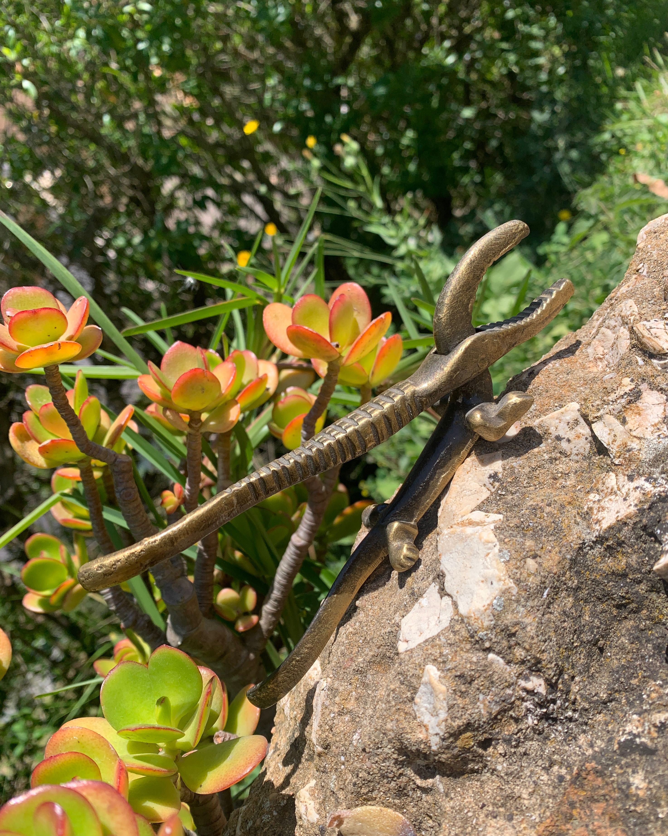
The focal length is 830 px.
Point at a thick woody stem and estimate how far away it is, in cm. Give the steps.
Location: (304, 527)
Endpoints: (261, 649), (339, 364)
Size in the image = sqrt((339 - 261)^2 + (649 - 364)^2) = 295 px
Real size ≈ 13.7 cm
Depth = focal length * real size / size in the image = 830 * 13.7 / 295 = 38.5 cm
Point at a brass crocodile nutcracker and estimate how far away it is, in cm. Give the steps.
Location: (370, 428)
Endpoints: (89, 589), (567, 281)
Size in the image = sqrt((567 - 89)^2 + (589 - 281)^2) = 569 px
Real size ≈ 21.8 cm
Depth = focal length * real size / size in the image = 830 * 21.8 / 569 = 31.8 cm
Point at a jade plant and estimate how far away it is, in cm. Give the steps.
Location: (157, 735)
Endpoints: (35, 767), (258, 718)
Size in the image = sqrt((258 - 35)^2 + (767 - 718)^2) = 228 px
Real size ≈ 8.2 cm
Depth = focal length * real size / size in the image = 830 * 8.2 / 228 = 29.9 cm
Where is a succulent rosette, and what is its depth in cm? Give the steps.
Location: (207, 386)
Endpoints: (139, 386), (276, 384)
Size in the image = sqrt((276 - 139)^2 + (386 - 384)^2) = 137 px
Real size ≈ 5.7 cm
Depth = focal length * real size / size in the image = 830 * 5.7 / 137 = 34.5 cm
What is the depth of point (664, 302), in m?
0.316
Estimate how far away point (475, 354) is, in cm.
31.7
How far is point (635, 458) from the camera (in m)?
0.299
